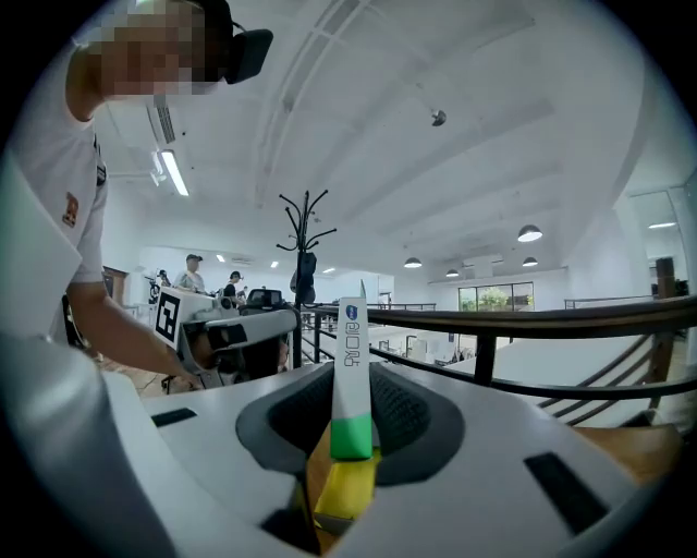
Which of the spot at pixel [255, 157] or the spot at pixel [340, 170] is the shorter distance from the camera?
the spot at pixel [255, 157]
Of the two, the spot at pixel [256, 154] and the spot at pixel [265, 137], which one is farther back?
the spot at pixel [256, 154]
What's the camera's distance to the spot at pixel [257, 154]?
approximately 2.58 m
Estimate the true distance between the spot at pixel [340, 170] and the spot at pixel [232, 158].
approximately 2.53 m
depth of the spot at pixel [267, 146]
approximately 2.44 m
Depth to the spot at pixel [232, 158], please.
approximately 2.65 m
